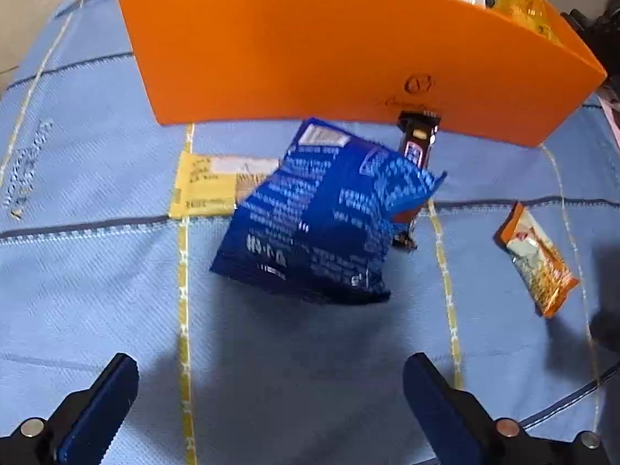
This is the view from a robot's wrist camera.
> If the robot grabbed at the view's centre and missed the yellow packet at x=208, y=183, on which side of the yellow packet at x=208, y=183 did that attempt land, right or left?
right
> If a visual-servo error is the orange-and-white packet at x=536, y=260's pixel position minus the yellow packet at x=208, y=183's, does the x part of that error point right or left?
right
